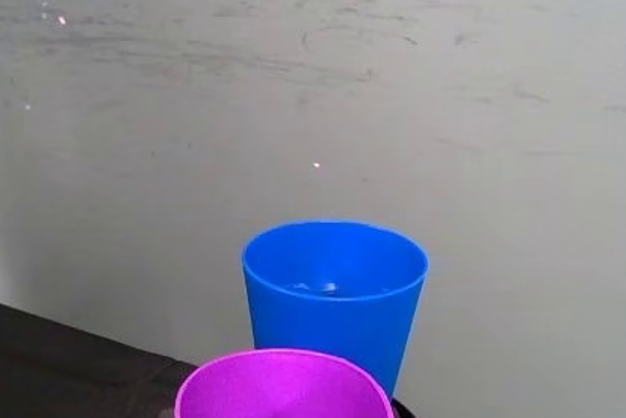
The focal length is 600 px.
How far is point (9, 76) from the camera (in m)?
0.787
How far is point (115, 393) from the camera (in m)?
0.404
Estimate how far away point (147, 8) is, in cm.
64.9
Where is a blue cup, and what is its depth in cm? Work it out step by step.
Position in the image: (337, 314)
Edges: (243, 271), (412, 318)
Apparent size = sqrt((412 - 243)^2 + (318 - 271)^2) = 175 px
Physical size ≈ 5.8 cm
Depth = focal length * physical size / apparent size = 600 * 5.8 / 175 = 19.9 cm
